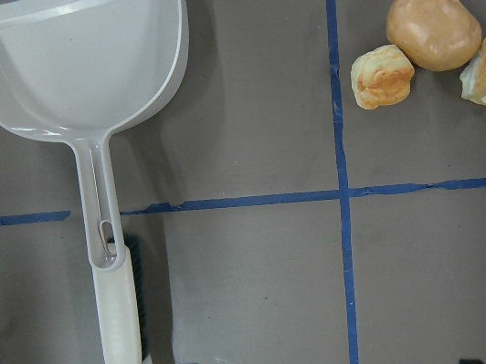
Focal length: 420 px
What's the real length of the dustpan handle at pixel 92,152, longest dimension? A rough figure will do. 12 cm.
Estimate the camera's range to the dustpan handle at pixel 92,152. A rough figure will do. 40 cm.
